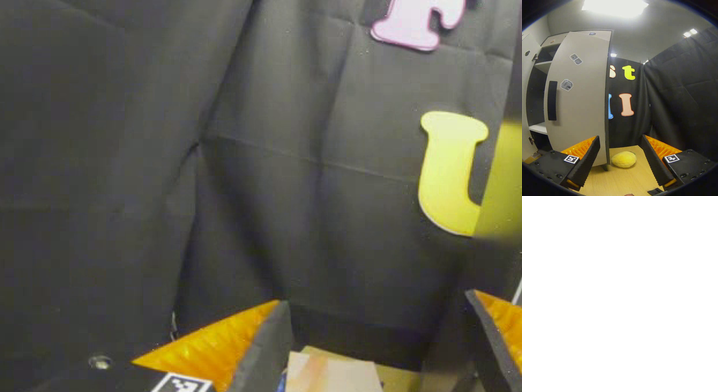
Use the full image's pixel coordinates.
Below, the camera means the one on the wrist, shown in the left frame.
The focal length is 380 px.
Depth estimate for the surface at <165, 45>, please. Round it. ~72cm
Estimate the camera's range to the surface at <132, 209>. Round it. ~78cm
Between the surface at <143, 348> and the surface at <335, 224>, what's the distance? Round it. ~63cm
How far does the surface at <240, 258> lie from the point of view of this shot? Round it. ~94cm
